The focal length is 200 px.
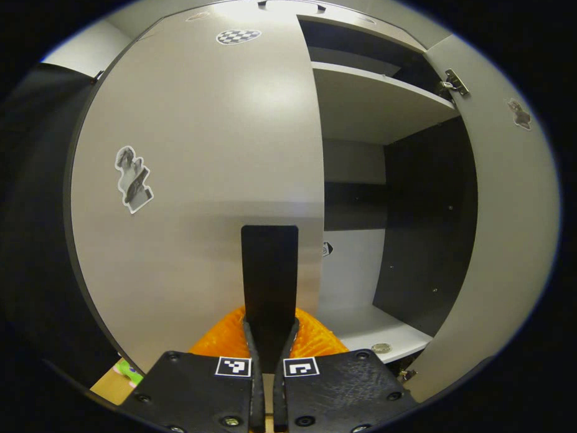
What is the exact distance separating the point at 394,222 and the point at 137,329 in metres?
0.50

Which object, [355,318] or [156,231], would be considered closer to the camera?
[156,231]

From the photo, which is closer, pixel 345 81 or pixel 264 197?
pixel 264 197

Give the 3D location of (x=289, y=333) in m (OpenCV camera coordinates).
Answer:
(0.002, 0.083, 0.106)

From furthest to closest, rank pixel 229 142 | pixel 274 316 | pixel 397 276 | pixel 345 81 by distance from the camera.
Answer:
pixel 397 276 > pixel 345 81 > pixel 229 142 > pixel 274 316

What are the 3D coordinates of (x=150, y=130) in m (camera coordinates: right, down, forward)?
(-0.116, -0.086, 0.126)

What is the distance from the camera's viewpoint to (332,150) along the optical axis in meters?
0.43

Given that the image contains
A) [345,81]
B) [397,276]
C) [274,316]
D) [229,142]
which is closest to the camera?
[274,316]

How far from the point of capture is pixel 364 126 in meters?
0.33

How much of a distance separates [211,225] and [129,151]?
0.361 ft

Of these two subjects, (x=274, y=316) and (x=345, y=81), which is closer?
(x=274, y=316)

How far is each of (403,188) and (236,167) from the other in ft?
1.19

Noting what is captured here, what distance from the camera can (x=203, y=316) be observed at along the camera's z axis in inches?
5.73

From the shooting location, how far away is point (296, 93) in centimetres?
14.3

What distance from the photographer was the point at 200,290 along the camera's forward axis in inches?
5.64

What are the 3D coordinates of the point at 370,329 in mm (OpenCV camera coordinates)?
(171, 255, 316)

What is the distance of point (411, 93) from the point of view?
181 mm

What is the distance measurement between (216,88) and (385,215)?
0.45 metres

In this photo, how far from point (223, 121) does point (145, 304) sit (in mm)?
200

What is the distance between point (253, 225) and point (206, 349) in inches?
3.36

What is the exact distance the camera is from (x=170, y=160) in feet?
0.43

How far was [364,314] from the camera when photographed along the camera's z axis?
1.320ft

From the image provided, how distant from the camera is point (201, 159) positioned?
5.36 inches
